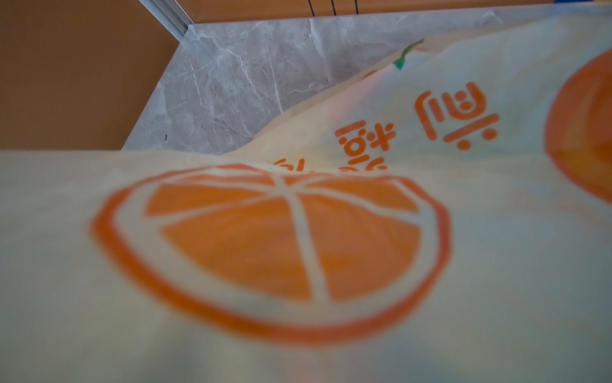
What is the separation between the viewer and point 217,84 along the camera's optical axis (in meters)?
0.358

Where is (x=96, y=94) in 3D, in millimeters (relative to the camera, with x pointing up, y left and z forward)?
(166, 395, 419)

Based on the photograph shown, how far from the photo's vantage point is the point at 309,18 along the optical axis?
1.052 feet

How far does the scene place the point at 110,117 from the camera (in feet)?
1.459

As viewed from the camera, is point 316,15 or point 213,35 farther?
point 213,35

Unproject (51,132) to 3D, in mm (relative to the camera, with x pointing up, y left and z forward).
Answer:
(88, 443, 384)

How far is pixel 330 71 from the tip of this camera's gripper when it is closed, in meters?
0.259

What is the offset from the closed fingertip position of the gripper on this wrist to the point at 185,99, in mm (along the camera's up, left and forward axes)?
(195, 200, 288)

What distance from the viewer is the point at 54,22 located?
35.3cm

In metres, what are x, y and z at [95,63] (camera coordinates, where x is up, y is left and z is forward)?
(0.216, 0.385, 0.406)

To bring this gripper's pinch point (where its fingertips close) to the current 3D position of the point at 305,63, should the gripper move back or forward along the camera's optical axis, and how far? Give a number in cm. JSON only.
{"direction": "forward", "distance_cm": 19.8}

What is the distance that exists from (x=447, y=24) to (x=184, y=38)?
475 mm

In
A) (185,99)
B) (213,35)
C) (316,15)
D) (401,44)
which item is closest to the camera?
(401,44)

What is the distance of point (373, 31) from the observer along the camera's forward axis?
0.263 metres

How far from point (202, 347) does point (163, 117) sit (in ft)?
1.362

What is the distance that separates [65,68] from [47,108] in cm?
7.4

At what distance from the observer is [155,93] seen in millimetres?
431

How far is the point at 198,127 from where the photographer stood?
34.4 cm

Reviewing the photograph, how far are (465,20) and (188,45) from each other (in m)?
0.459

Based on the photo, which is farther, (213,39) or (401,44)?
(213,39)

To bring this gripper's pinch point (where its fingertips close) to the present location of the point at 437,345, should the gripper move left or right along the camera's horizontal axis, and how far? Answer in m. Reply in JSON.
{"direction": "right", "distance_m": 0.037}

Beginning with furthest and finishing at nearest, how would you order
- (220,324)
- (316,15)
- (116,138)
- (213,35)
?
(116,138) > (213,35) > (316,15) > (220,324)

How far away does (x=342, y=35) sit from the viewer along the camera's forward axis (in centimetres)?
28.0

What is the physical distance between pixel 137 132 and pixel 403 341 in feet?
1.663

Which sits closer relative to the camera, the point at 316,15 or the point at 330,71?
the point at 330,71

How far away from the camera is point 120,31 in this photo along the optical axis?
422mm

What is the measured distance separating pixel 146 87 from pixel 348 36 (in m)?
0.458
